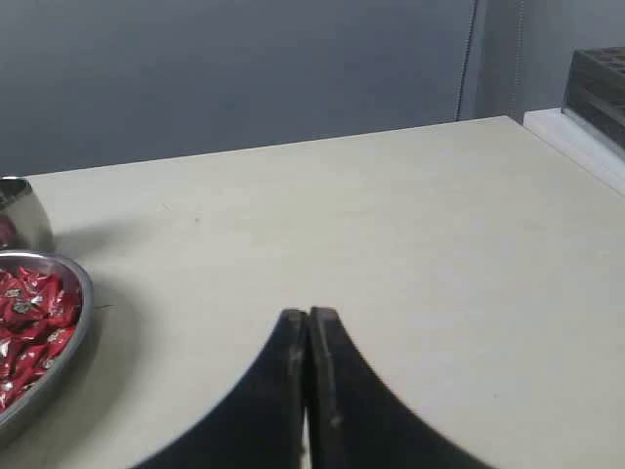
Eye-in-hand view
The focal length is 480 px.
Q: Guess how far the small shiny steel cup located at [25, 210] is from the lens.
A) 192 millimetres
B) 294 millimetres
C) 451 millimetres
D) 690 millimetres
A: C
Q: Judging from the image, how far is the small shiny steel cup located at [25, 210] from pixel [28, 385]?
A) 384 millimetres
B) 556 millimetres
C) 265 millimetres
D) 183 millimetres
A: D
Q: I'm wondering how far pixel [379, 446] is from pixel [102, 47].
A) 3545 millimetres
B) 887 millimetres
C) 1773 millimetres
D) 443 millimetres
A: B
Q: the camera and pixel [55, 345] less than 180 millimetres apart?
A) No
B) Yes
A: A
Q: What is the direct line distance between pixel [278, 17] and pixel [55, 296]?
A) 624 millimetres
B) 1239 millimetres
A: A
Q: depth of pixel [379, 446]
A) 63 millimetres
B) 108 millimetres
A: A
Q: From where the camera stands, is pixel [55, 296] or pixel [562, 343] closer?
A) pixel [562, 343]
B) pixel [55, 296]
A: A
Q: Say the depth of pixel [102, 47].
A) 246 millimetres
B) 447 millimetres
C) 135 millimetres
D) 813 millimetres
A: D
